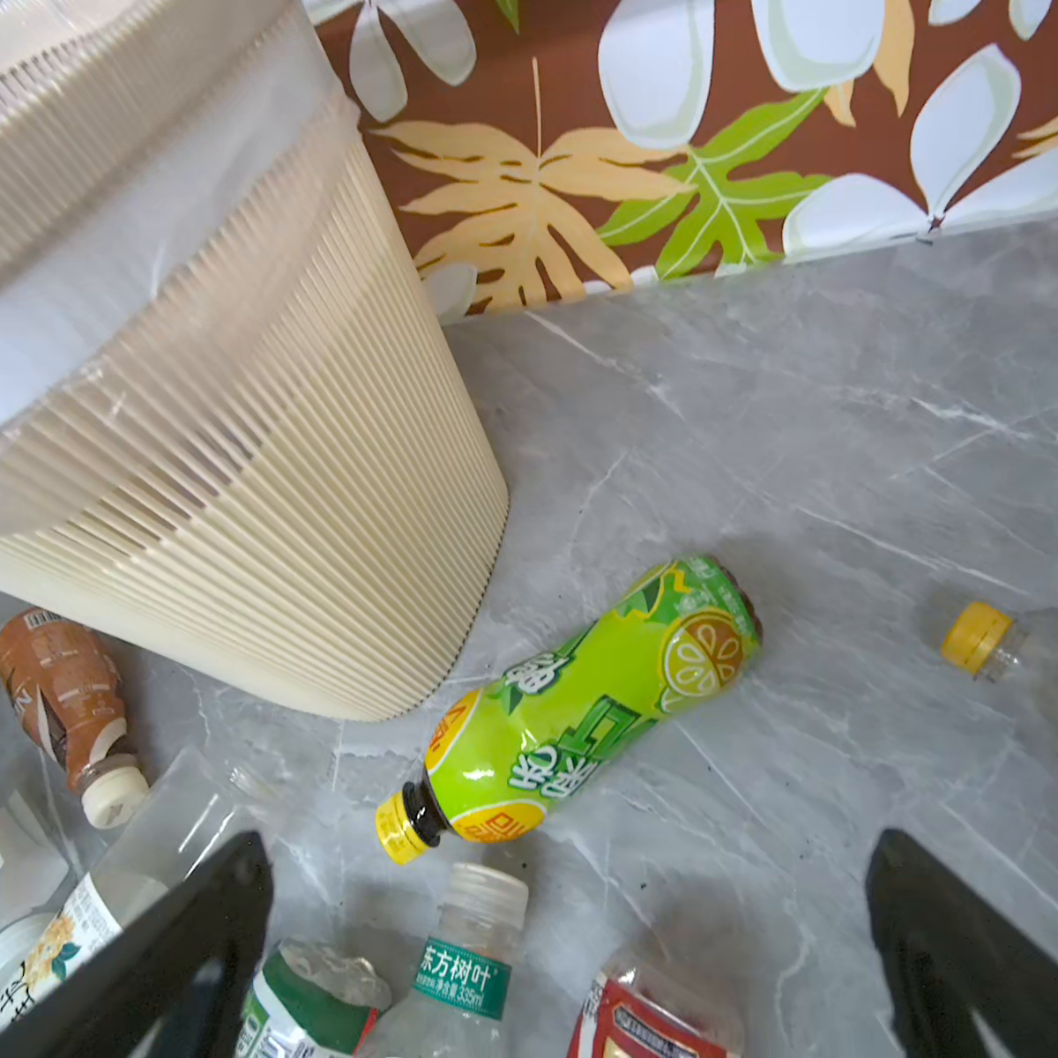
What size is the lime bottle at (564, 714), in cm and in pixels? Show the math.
Physical size ≈ 20.6 cm
Edge pixels: (382, 848), (738, 587)
Size in the image = √((738 − 382)² + (848 − 587)²) = 441 px
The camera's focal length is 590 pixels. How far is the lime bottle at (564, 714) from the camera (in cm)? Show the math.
Depth = focal length × physical size / size in the image = 590 × 20.6 / 441 = 27.6 cm
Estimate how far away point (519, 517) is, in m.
0.42
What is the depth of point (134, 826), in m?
0.34
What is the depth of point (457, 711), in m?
0.29
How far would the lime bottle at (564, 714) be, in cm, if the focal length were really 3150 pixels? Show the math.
Depth = focal length × physical size / size in the image = 3150 × 20.6 / 441 = 147.1 cm
